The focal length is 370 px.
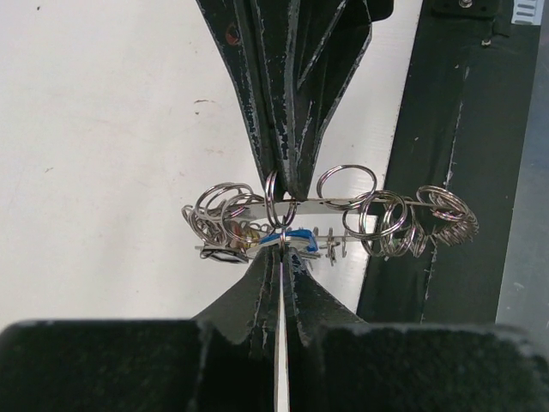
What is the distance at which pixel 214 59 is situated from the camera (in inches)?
18.14

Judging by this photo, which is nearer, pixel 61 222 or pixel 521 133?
pixel 521 133

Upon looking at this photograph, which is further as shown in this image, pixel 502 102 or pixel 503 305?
pixel 502 102

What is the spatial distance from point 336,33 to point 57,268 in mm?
434

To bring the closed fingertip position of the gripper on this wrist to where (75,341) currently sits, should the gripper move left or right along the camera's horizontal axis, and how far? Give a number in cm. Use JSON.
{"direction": "left", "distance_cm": 2.1}

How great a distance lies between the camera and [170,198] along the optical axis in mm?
433

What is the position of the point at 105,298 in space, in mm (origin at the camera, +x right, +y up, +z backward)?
(-190, -104, -423)

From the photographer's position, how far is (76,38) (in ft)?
1.674

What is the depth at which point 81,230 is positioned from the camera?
447mm

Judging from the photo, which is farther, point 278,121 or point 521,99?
point 521,99

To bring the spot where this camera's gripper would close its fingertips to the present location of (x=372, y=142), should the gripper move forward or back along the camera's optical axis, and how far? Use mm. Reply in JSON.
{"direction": "forward", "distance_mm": 247}

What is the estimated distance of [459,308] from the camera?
34.8cm

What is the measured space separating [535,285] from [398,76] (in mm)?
251

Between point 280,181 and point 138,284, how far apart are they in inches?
13.50

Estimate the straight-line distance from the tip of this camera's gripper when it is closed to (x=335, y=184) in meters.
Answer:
0.253

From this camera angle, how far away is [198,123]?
44.6 centimetres

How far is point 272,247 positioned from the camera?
14.1cm

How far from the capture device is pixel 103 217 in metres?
0.445

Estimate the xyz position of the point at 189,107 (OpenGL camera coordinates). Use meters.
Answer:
(-0.102, 0.118, -0.453)

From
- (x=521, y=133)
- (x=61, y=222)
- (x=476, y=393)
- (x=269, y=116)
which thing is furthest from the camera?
(x=61, y=222)

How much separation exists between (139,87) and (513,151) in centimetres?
43.5

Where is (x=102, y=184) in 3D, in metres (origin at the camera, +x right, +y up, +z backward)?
(-0.207, 0.026, -0.454)

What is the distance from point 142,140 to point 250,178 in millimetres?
147

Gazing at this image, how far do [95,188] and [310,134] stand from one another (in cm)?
39.6

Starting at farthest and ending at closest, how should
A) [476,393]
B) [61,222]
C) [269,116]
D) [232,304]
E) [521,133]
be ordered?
1. [61,222]
2. [521,133]
3. [269,116]
4. [232,304]
5. [476,393]

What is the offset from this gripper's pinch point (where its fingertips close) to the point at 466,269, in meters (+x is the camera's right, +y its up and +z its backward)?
(0.183, -0.042, -0.204)

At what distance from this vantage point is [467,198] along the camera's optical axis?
1.198 feet
